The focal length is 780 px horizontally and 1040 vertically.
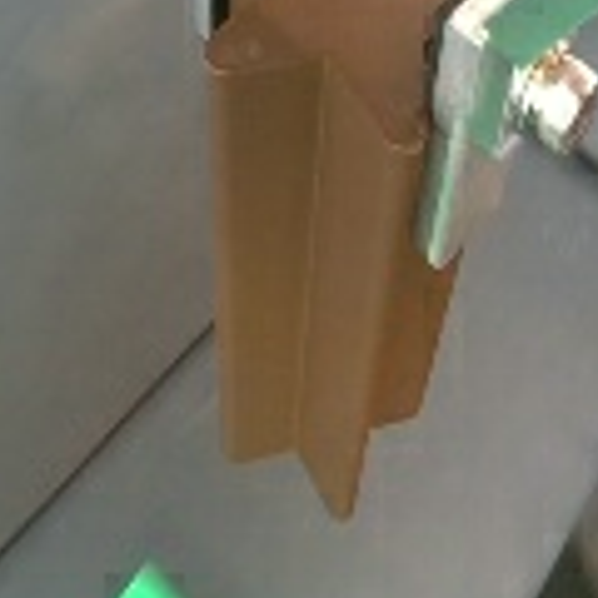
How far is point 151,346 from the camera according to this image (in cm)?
44.0

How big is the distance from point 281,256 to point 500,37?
5.8cm

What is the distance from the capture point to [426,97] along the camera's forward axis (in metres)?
0.121

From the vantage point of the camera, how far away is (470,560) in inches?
16.01

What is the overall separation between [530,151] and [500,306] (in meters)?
0.105

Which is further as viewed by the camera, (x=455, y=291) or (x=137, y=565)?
(x=455, y=291)

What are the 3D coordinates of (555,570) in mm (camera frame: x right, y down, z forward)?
(115, 91, 354)

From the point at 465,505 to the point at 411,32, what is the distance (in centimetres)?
32.0

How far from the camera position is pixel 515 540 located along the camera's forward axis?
411 mm

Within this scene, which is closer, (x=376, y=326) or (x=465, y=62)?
(x=465, y=62)

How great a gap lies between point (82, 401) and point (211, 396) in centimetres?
7.3

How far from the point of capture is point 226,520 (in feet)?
1.361

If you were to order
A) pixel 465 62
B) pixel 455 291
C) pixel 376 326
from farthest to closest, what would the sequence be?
pixel 455 291, pixel 376 326, pixel 465 62

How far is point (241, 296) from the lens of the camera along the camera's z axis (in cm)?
15.5

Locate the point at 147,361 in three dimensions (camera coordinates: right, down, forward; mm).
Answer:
(-85, 26, 439)

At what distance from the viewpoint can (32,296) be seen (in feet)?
1.317

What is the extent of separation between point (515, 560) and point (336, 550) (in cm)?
9.3

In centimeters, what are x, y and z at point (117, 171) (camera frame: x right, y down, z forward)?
(-9.9, -5.2, 42.4)

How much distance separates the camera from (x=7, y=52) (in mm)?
391

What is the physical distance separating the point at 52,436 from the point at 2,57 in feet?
0.489

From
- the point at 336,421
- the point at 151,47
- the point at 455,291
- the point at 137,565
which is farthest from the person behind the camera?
the point at 455,291

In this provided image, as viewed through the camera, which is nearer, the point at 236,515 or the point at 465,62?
the point at 465,62

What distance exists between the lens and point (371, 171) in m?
0.125
